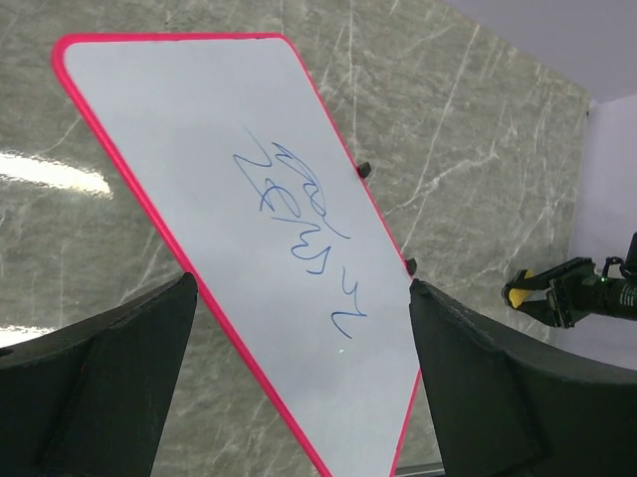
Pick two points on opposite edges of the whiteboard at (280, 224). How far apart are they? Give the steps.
True size ≈ 41.2 cm
Endpoints: (157, 34), (406, 417)
Size in the image = √((406 - 157)² + (417 - 34)²) = 457 px
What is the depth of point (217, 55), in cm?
33.7
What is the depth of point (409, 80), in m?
0.561
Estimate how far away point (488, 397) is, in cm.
8.1
